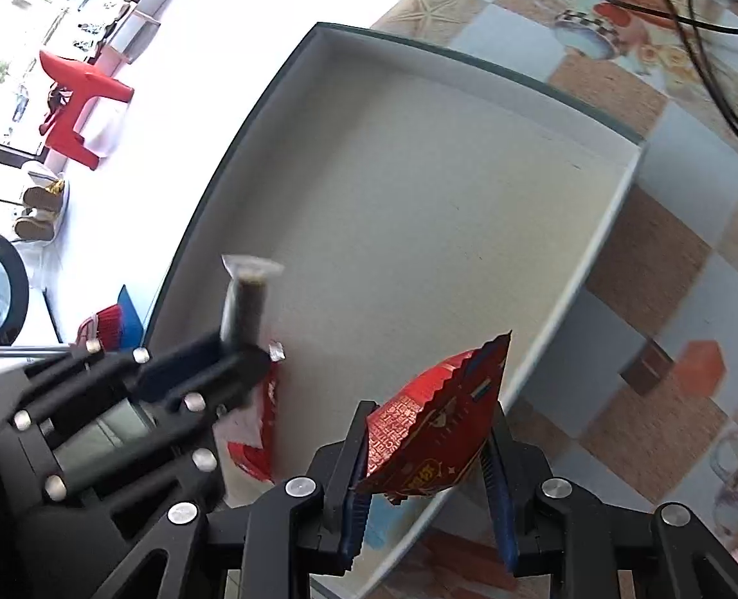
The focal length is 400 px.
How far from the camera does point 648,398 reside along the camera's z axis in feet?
0.516

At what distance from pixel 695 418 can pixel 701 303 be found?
61 millimetres

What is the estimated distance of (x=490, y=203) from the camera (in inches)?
7.60

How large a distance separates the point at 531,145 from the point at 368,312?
0.417 ft

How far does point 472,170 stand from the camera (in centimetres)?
19.8

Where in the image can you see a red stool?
[75,96]

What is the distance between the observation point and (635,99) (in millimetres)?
166

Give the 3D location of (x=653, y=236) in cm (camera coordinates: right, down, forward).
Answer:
(14.5, -3.3, 16.2)

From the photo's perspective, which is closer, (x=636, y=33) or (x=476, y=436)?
(x=476, y=436)

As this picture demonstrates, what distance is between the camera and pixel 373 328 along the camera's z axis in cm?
21.1

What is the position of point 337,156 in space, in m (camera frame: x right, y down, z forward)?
(-0.021, -0.087, 0.229)

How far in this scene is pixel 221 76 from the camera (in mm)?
1160

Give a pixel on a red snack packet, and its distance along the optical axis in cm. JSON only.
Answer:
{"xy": [436, 423], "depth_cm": 8.2}

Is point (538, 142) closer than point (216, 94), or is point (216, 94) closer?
point (538, 142)

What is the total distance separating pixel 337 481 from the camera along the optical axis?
76 millimetres

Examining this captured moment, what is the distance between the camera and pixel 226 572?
0.065m

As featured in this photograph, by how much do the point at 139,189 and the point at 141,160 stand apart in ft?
0.417

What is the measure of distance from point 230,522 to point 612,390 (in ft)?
0.589

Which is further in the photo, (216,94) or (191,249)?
(216,94)
